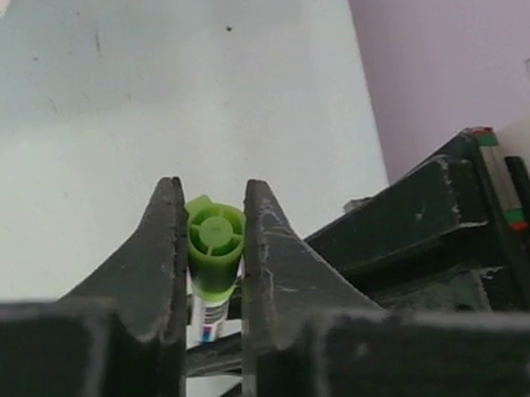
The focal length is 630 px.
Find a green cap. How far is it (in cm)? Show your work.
Pixel: (214, 220)
Edge pixels: (215, 202), (217, 301)
Span in pixels = sqrt((217 - 215)^2 + (301 - 202)^2) = 99 px
True span: about 1.9 cm
Depth = focal length * true span / span in pixels = 630 * 1.9 / 99 = 12.1 cm
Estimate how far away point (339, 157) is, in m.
0.605
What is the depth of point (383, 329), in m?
0.034
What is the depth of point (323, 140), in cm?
59.1
